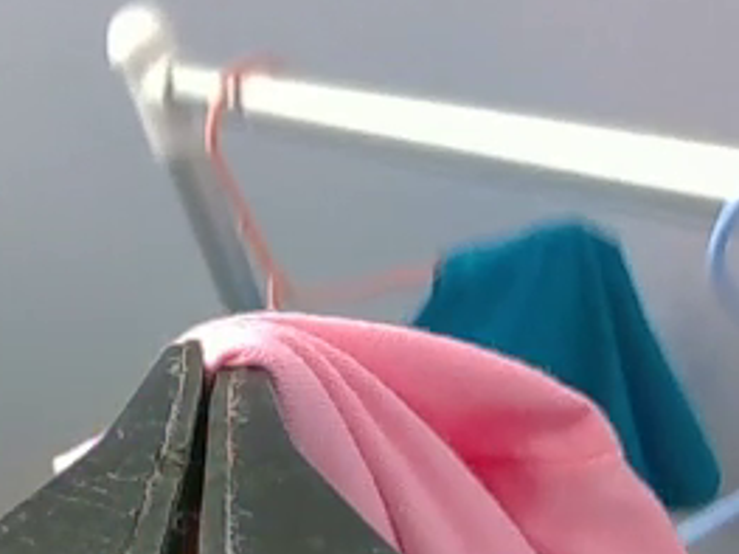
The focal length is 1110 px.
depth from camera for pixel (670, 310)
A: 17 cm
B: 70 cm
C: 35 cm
B

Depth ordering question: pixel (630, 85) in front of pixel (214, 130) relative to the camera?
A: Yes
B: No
B

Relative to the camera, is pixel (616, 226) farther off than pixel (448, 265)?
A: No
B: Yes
B

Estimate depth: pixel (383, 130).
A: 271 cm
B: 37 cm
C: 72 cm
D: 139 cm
B

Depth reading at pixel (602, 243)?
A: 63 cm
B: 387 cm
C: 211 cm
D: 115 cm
A

